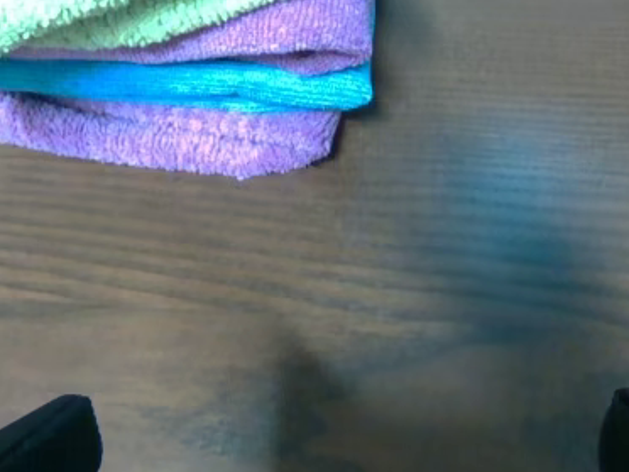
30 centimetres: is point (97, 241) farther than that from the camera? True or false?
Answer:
false
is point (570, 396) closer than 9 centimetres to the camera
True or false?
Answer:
false
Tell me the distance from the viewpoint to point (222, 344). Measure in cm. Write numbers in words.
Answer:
nineteen centimetres
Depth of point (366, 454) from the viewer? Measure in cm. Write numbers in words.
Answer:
seventeen centimetres
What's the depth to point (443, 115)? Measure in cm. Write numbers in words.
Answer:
twenty-two centimetres
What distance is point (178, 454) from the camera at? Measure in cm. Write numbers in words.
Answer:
eighteen centimetres
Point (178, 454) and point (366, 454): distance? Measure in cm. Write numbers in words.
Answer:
six centimetres
